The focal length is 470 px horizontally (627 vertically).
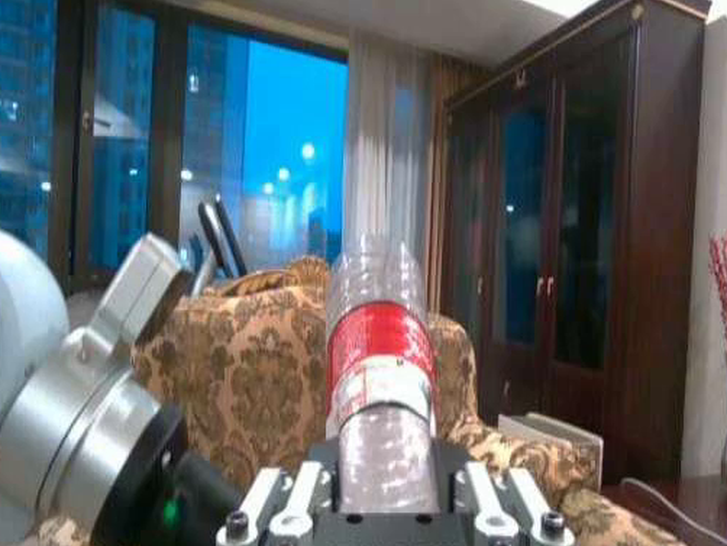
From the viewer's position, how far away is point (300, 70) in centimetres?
333.0

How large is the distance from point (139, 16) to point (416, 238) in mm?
2085

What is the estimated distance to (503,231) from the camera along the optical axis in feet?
9.097

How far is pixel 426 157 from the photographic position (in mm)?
3512

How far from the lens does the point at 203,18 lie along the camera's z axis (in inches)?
121.56

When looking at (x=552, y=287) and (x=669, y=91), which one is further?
(x=552, y=287)

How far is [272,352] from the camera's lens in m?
1.169

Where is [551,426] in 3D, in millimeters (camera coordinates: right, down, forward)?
(818, 502, 2042)

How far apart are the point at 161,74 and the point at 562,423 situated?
8.985ft

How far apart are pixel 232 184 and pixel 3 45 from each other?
134.3cm

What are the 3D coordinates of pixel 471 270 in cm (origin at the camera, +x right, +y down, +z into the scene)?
(69.1, -1.3, 303.8)

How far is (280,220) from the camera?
3.251m

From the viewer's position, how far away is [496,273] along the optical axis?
2801 mm

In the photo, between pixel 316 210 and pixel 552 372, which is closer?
pixel 552 372

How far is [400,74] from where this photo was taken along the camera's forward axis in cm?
346.1

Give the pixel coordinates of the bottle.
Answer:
(381,364)

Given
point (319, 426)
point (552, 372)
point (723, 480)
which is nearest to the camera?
point (319, 426)

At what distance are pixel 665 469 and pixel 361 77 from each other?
251.3cm
